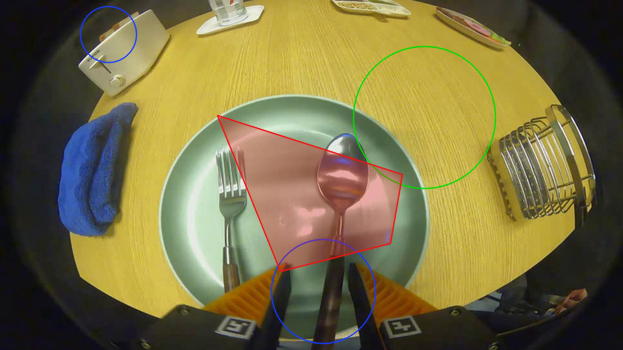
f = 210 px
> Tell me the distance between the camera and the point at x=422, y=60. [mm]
217 mm
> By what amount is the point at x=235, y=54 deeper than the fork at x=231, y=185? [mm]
77 mm
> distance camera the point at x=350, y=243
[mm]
138 mm
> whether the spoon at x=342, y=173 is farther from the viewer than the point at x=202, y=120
no
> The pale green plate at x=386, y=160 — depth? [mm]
141 mm
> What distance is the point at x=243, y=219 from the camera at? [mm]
148 mm
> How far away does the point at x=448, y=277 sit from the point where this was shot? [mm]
124 mm
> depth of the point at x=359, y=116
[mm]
140 mm
